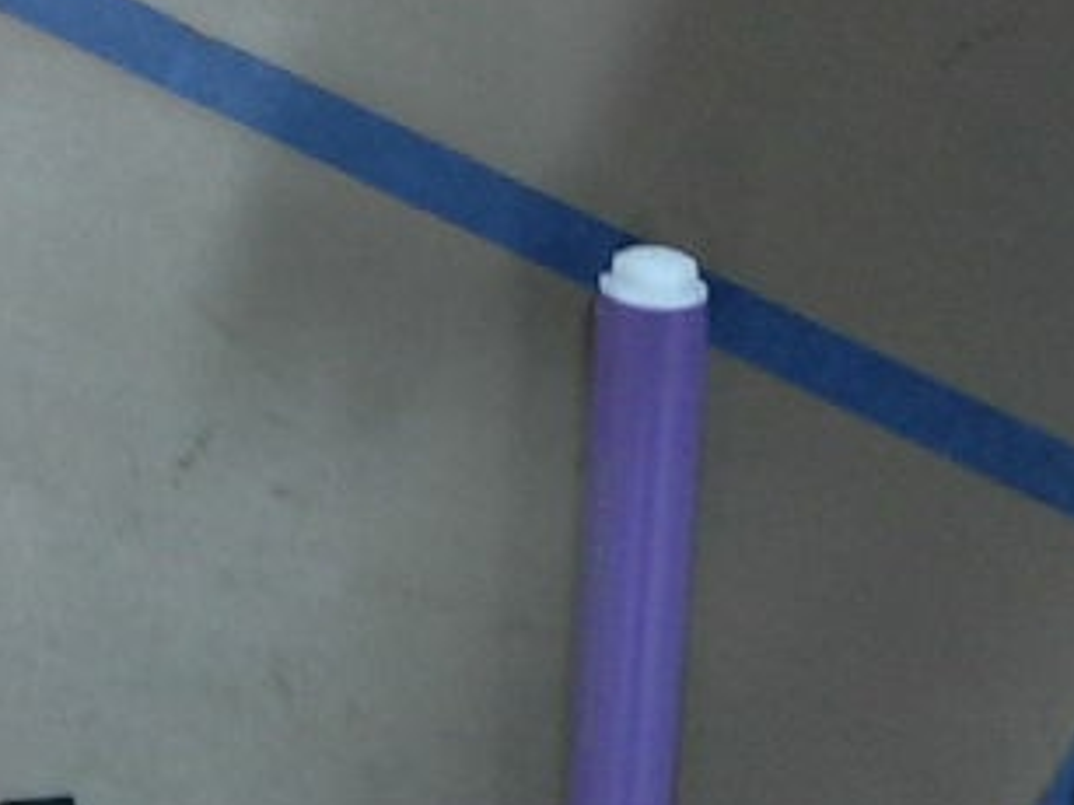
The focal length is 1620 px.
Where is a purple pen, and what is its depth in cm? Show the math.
Position in the image: (652, 323)
Edge pixels: (579, 659), (684, 665)
Size in the image = √((684 − 579)² + (665 − 659)²) = 105 px
Actual size ≈ 1.5 cm
Distance from the camera = focal length × actual size / size in the image = 1620 × 1.5 / 105 = 23.1 cm
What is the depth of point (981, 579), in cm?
22.6
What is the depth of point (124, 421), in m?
0.227
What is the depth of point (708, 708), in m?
0.231
